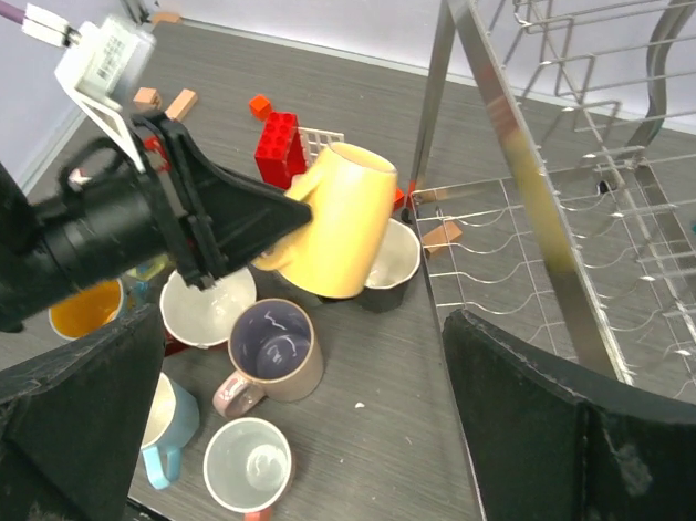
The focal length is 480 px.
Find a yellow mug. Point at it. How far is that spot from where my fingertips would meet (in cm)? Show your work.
Where the fingertips would meet: at (302, 319), depth ≈ 14.9 cm
Yellow mug: at (322, 258), depth ≈ 36.0 cm
Forward = object depth - fingertip depth = 36.0 - 14.9 = 21.1 cm
Right of the fingertips ≈ 1.1 cm
Down from the fingertips ≈ -2.1 cm
Total distance = sqrt(forward^2 + right^2 + down^2) = sqrt(21.1^2 + 1.1^2 + (-2.1)^2) = 21.2 cm
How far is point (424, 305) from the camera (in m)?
0.592
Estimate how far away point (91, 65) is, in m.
0.227
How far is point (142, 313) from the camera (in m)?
0.133
